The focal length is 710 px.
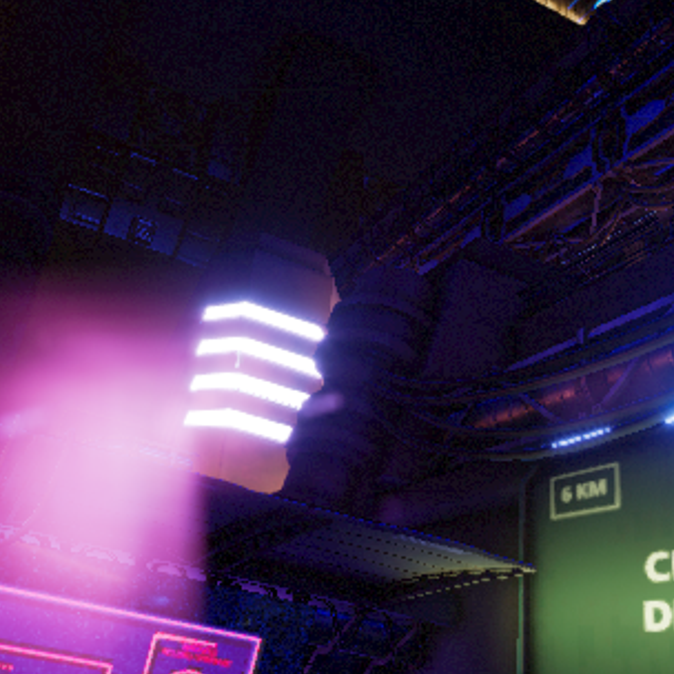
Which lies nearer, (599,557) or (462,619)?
(599,557)

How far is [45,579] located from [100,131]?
64.2 m

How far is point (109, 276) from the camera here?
7461cm

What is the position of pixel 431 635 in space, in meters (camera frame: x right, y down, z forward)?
(2.14, 7.07, 16.83)

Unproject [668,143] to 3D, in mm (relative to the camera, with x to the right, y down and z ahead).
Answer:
(14891, -8728, 38259)

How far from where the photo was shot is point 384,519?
1945 cm

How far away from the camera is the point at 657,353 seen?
14947mm

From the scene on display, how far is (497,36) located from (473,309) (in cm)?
6214

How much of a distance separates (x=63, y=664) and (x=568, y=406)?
11.7 metres

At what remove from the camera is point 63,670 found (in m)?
11.8

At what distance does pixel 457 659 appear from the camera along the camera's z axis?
15.9 metres

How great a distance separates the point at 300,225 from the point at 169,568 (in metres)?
63.0

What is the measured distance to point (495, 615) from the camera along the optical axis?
608 inches

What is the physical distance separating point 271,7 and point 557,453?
64922mm

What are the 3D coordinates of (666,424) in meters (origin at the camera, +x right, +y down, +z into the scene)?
(5.21, 1.53, 12.85)

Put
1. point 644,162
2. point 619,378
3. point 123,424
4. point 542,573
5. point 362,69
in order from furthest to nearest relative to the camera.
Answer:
point 362,69 > point 123,424 > point 644,162 > point 619,378 > point 542,573

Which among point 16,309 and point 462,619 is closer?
point 462,619

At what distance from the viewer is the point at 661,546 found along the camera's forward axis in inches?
482

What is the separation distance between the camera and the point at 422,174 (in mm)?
51809

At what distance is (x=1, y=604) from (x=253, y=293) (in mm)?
36057

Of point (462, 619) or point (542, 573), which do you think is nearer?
point (542, 573)

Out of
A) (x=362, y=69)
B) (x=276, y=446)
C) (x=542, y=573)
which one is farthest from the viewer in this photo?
(x=362, y=69)

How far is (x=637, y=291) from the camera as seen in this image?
1953 cm
